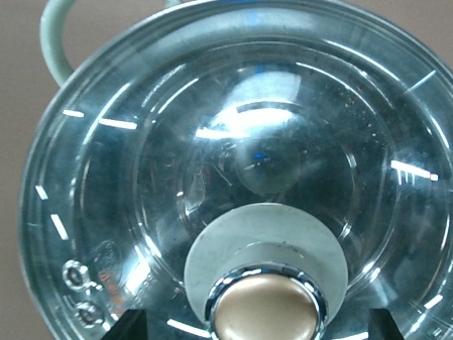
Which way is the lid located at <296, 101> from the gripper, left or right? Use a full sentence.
Measured against the claw, the lid located at <296, 101> lies right.
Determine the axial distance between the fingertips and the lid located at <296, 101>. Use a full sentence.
The forward offset of the lid located at <296, 101> from the gripper's fingertips along the approach axis is 5.1 centimeters.
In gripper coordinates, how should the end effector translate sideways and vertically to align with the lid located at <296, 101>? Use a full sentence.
In the gripper's frame, pointing the fingers straight at the lid located at <296, 101> calls for a shift of 1.7 centimeters right and 9.5 centimeters up.
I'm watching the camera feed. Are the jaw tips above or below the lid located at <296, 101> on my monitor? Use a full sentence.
In the picture, the jaw tips are below the lid located at <296, 101>.
